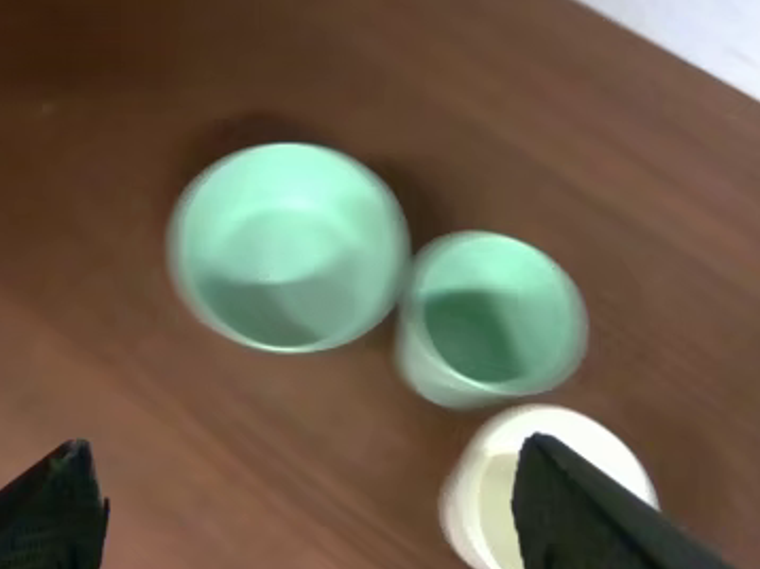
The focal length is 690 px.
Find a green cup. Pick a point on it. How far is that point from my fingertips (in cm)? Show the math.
Where the fingertips would meet: at (310, 475), depth ≈ 9.5 cm
Green cup: at (287, 236), depth ≈ 41.5 cm
Ahead = object depth − fingertip depth = 41.5 − 9.5 = 32.0 cm
Right of the fingertips ≈ -1.7 cm
Down from the fingertips ≈ -3.0 cm
Straight-line distance = √(ahead² + right² + down²) = √(32.0² + (-1.7)² + (-3.0)²) = 32.2 cm
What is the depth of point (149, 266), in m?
0.404
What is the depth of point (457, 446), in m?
0.370
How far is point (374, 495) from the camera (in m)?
0.356
